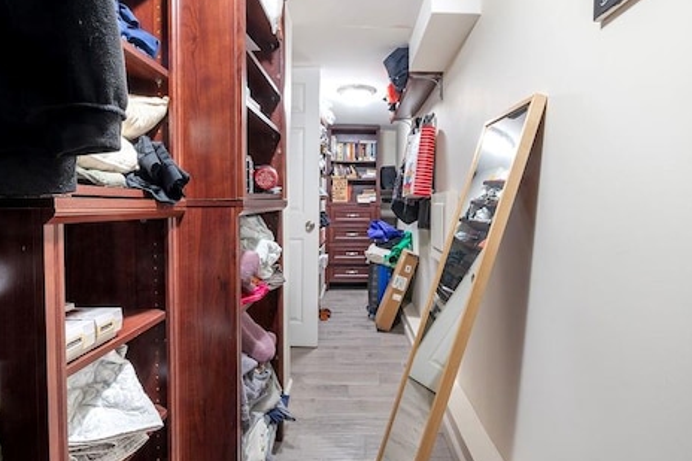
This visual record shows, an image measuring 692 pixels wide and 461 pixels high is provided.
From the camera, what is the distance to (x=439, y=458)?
5.95 ft

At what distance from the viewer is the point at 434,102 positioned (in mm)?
2925

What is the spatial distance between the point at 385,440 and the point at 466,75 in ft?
6.22

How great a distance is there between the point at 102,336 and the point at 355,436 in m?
1.50

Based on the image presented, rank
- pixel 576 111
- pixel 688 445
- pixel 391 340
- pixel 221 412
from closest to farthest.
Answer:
pixel 688 445 → pixel 576 111 → pixel 221 412 → pixel 391 340

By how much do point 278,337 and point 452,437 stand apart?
99 centimetres

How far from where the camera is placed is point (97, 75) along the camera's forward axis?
1.46 feet

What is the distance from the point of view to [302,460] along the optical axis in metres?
1.82

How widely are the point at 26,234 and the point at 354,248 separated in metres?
4.57

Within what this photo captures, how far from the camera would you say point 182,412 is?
119 centimetres

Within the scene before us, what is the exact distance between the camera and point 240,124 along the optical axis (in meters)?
1.17

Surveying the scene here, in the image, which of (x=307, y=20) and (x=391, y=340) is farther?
(x=391, y=340)

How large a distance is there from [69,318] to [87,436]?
240mm

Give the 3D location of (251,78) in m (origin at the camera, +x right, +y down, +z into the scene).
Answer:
(-0.43, -0.71, 1.75)

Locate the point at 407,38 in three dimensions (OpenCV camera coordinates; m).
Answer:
(0.45, -1.36, 2.59)

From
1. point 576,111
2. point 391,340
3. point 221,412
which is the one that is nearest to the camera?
point 576,111

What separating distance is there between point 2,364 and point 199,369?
542mm

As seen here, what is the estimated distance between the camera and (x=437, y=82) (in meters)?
2.71

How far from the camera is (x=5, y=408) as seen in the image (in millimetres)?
709

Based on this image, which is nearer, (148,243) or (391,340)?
(148,243)

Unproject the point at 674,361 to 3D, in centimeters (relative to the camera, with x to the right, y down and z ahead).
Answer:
(62, 24, 68)

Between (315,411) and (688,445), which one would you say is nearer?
(688,445)

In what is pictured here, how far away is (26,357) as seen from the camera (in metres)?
0.70
